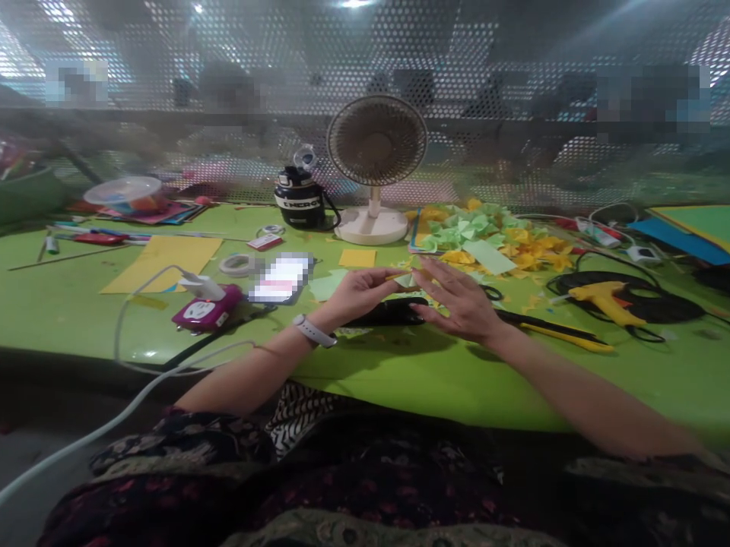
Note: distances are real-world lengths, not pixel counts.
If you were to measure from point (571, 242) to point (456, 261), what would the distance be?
31.1 cm

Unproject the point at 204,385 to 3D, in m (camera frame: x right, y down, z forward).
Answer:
(-0.170, 0.158, 0.250)

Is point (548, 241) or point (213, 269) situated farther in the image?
point (548, 241)

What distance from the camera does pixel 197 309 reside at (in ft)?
1.194

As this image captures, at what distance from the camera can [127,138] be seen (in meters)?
1.085

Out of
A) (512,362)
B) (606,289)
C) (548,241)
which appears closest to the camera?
(512,362)

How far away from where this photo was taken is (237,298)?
416 mm

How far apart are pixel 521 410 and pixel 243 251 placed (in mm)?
596

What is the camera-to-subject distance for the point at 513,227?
1.779 ft

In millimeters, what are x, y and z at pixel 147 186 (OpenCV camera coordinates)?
(-564, -300, 622)

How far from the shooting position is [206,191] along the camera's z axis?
75.0 centimetres

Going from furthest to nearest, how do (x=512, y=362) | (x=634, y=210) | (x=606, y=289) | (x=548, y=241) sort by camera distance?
(x=634, y=210) → (x=548, y=241) → (x=606, y=289) → (x=512, y=362)

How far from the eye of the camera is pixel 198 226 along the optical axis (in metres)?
0.625

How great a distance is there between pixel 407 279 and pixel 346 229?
1.048ft

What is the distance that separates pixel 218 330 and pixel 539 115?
2.444 metres

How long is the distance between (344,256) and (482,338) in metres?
0.344

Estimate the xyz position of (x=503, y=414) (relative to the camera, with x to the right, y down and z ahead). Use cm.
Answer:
(16.0, 21.5, 26.8)

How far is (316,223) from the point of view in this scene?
57.7 cm

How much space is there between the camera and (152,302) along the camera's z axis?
260mm

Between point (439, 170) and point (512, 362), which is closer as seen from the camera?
point (512, 362)

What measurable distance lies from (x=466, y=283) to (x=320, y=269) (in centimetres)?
29.8

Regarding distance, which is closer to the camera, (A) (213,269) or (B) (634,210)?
(A) (213,269)

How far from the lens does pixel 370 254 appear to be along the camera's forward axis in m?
0.534
